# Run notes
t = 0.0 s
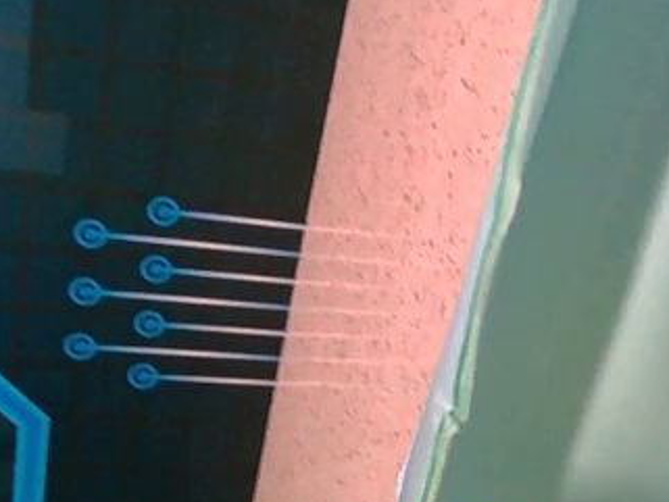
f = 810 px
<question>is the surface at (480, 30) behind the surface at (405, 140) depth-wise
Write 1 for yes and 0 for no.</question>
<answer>0</answer>
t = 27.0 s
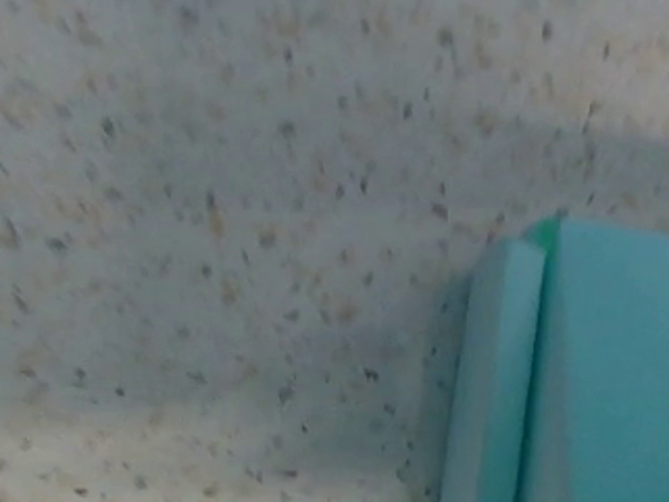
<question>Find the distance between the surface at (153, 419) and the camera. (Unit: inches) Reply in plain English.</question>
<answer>6.3 inches.</answer>
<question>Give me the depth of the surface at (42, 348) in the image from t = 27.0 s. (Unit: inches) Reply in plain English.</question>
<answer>6.4 inches.</answer>
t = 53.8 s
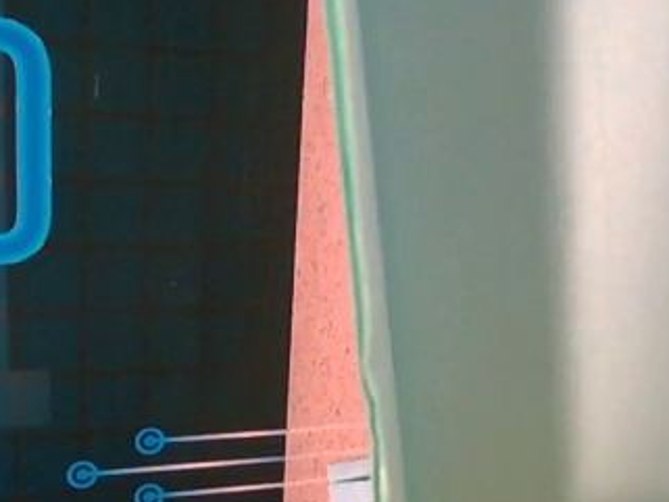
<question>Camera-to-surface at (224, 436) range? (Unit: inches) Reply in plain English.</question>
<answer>It's roughly 20.3 inches from the lens.</answer>
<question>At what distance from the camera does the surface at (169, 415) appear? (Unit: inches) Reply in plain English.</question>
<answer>Roughly 19.8 inches.</answer>
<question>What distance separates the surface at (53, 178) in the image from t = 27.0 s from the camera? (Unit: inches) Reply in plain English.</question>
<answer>About 6.6 inches.</answer>
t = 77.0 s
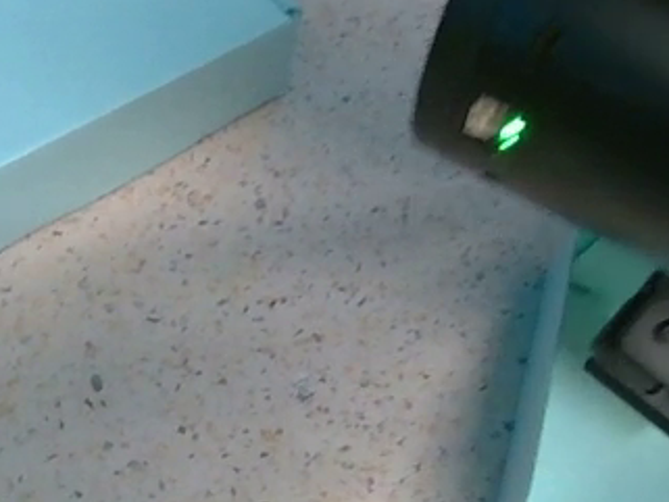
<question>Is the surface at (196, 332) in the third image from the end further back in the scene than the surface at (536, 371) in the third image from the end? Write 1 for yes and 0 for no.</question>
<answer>1</answer>
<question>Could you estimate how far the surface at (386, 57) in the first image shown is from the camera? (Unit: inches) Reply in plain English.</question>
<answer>Somewhere near 15.4 inches.</answer>
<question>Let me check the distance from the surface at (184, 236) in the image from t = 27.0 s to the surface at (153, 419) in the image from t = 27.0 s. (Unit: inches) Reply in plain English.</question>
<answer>That's roughly 1.4 inches.</answer>
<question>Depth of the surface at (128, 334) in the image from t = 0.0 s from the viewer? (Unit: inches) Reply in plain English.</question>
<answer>Somewhere near 20.0 inches.</answer>
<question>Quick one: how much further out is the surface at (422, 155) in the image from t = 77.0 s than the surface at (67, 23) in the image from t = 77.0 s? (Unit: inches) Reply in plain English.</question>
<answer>My estimate is 2.4 inches.</answer>
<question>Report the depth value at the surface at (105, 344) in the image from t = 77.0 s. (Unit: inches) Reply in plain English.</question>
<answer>It's 10.2 inches away.</answer>
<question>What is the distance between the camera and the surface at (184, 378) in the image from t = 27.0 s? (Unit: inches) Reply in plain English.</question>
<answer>It's 6.4 inches away.</answer>
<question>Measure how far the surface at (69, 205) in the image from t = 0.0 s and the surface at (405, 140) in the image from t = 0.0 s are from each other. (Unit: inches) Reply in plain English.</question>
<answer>About 8.4 inches apart.</answer>
